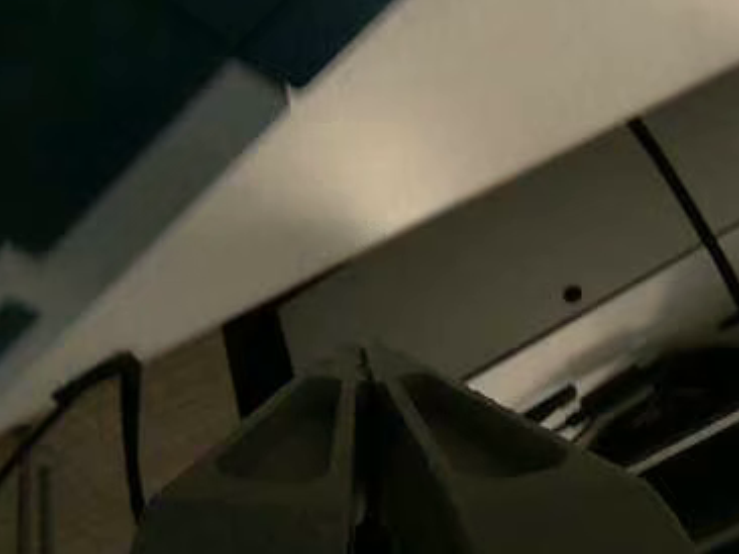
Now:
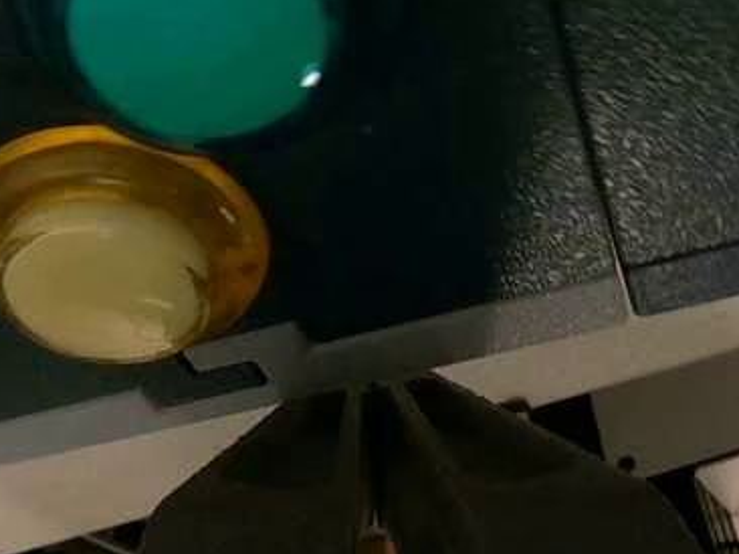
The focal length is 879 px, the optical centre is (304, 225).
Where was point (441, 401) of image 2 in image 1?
on the gripper
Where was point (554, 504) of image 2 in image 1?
on the gripper
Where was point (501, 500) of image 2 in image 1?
on the gripper
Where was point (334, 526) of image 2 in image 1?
on the gripper
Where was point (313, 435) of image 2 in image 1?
on the gripper
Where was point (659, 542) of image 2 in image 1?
on the gripper
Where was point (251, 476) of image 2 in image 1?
on the gripper
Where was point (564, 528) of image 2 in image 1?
on the gripper
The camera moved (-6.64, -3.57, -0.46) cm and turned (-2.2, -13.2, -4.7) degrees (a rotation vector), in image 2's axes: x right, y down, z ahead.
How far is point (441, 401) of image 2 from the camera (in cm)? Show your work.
Match in image 1: it moves with the camera, so can't triangulate
Estimated depth: about 11.2 cm
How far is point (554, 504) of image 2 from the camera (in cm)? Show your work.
Match in image 1: it moves with the camera, so can't triangulate
Estimated depth: about 8.3 cm
